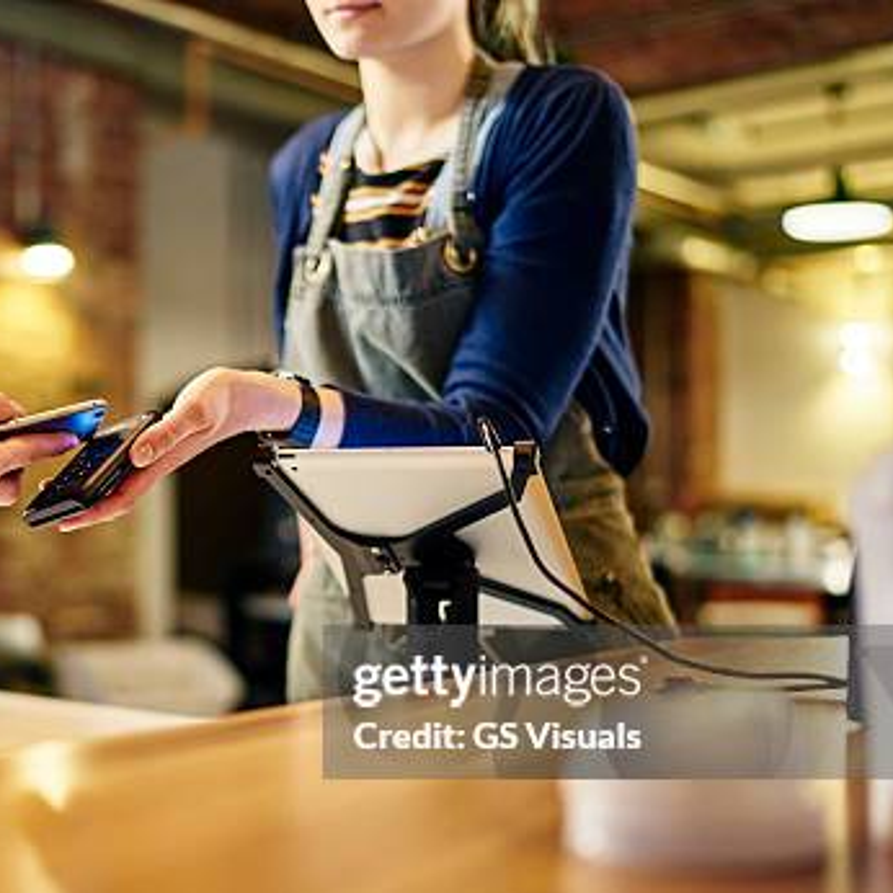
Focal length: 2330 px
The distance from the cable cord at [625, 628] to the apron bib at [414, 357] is 56 cm.
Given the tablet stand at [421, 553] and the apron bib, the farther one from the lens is the apron bib.
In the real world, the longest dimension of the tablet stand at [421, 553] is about 25 cm.
